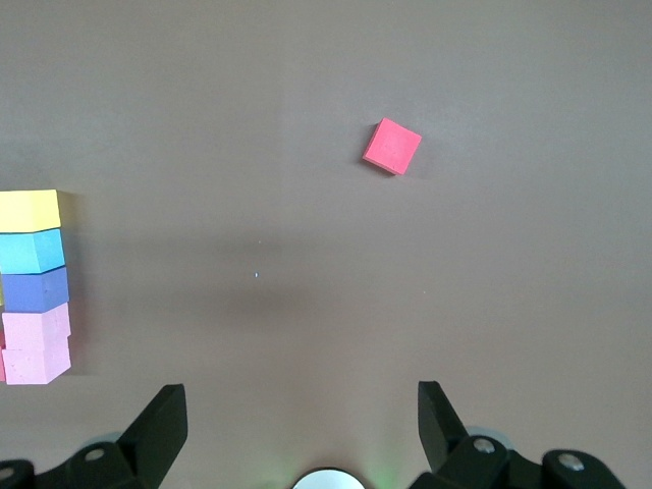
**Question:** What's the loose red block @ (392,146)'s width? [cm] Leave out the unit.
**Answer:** 6.3

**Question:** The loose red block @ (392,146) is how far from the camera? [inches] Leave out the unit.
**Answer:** 21.8

